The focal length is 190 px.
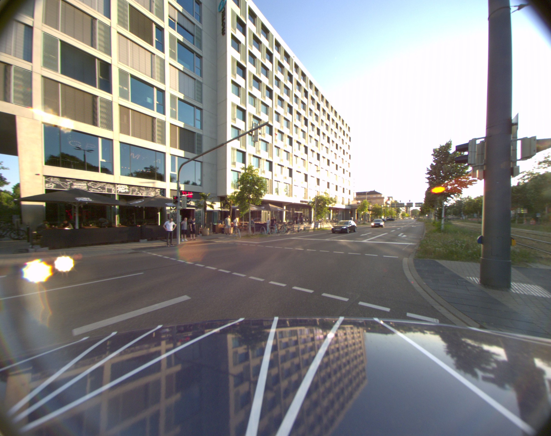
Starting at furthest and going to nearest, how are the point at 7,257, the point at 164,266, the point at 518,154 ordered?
the point at 7,257 → the point at 164,266 → the point at 518,154

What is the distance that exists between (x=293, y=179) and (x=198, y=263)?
2943cm

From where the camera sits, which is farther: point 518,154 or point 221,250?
point 221,250

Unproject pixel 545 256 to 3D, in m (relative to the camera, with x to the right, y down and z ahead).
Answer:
(11.11, 1.50, 8.00)

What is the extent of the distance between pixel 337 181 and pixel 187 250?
48.5 metres

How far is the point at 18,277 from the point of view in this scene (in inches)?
243

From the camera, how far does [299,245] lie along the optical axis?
12.2 meters

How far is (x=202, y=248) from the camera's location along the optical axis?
12.2 metres

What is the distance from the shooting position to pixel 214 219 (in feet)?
82.1

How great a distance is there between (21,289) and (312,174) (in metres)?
40.4

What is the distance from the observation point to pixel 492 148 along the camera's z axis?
157 inches

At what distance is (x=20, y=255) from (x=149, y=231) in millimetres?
5616

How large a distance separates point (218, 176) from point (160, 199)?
956cm

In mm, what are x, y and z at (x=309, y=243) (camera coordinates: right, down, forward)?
(2297, 1597, 13502)

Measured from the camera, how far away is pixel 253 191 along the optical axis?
16.7 metres

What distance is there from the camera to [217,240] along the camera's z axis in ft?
51.6

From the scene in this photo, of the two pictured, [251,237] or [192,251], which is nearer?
[192,251]

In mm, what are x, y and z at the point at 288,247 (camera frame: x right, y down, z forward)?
(735, 1622, 11743)

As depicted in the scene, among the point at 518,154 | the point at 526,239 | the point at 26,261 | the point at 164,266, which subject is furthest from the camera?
the point at 526,239

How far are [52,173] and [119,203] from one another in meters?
5.86

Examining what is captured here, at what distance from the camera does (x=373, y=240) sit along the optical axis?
14667mm

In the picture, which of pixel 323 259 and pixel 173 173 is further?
pixel 173 173

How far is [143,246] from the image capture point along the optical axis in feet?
40.7
